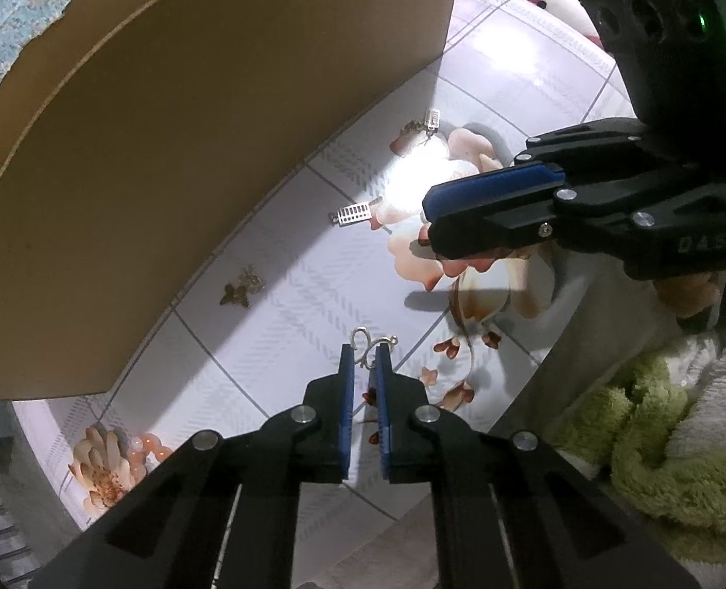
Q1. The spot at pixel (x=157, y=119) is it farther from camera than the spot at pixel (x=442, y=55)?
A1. No

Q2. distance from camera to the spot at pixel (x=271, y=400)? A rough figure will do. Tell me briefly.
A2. About 13 cm from the camera.

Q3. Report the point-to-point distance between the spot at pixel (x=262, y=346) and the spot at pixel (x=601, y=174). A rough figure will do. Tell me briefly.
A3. That's roughly 17 cm.

